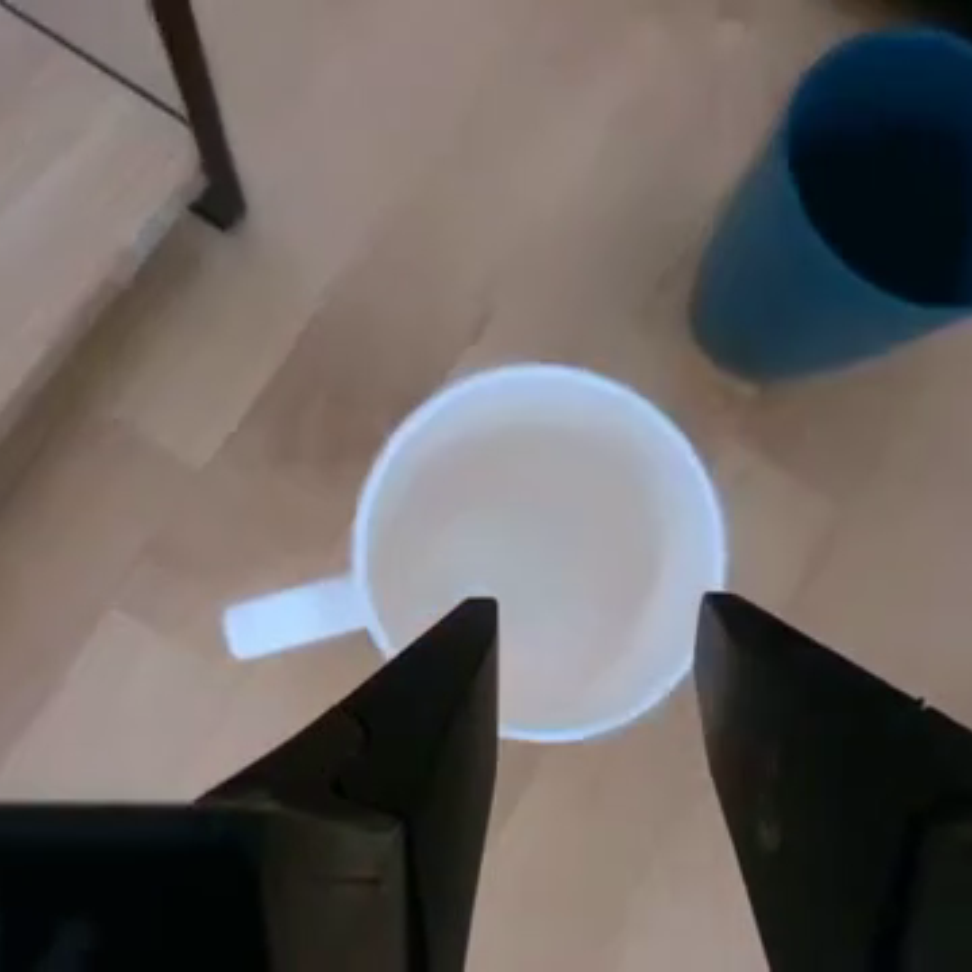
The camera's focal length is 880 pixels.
### Is my end effector aligned on the handle at (290,619) inside 0.04 metres? (Y/N)
N.

### From the fingertips, how far forward (along the gripper axis) is the handle at (290,619)?
Close to 0.082 metres.

